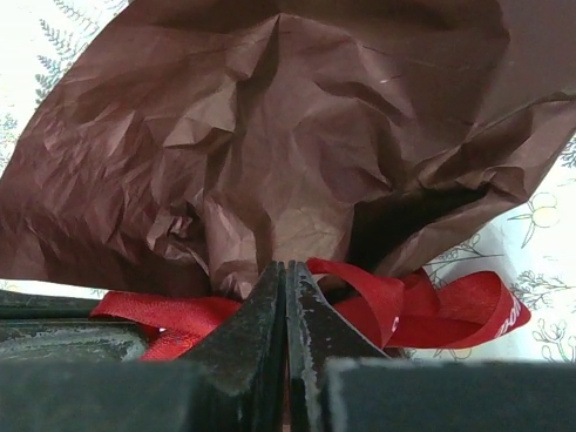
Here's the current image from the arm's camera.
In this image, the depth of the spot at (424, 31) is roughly 0.18 metres.
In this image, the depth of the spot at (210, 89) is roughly 0.18 metres.
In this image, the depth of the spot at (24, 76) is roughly 0.30 metres.
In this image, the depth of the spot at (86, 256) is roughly 0.19 metres.
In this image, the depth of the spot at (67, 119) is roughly 0.18 metres.
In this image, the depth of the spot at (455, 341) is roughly 0.18 metres.
